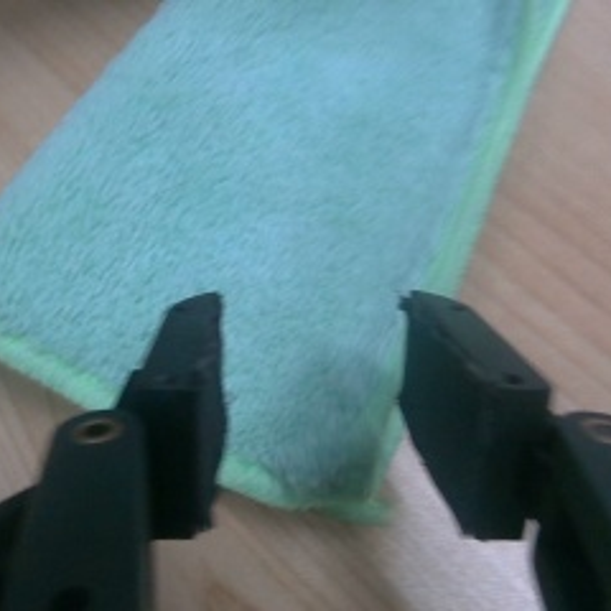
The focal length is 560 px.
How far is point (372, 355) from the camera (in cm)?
14.2
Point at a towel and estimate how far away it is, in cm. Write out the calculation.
Position in the image: (266, 169)
Edge pixels: (60, 124), (463, 269)
Apparent span = √((463 - 60)² + (269 - 124)²) = 428 px
Physical span ≈ 12.8 cm
Distance = focal length · physical span / apparent span = 560 · 12.8 / 428 = 16.7 cm
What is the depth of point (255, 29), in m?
0.19
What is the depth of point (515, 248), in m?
0.16
